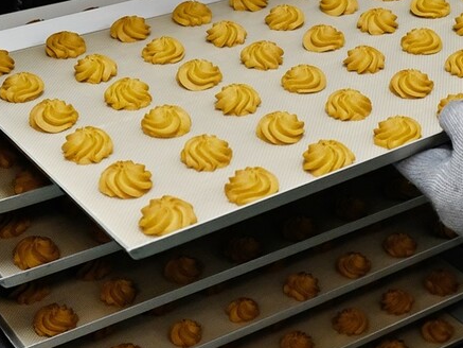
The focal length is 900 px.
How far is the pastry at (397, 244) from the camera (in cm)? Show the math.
Opposite edges: (382, 245), (417, 245)
Real size ≈ 4.2 cm
Apparent size = 417 - 382 = 35 px
Depth = focal length · real size / apparent size = 900 · 4.2 / 35 = 108.0 cm
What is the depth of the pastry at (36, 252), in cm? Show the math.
Opposite edges: (13, 262), (58, 246)
Real size ≈ 4.2 cm
Apparent size = √((58 - 13)² + (262 - 246)²) = 48 px
Depth = focal length · real size / apparent size = 900 · 4.2 / 48 = 78.8 cm
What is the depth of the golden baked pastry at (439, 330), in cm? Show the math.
Opposite edges: (420, 330), (455, 330)
Real size ≈ 4.6 cm
Apparent size = 455 - 420 = 35 px
Depth = focal length · real size / apparent size = 900 · 4.6 / 35 = 118.3 cm
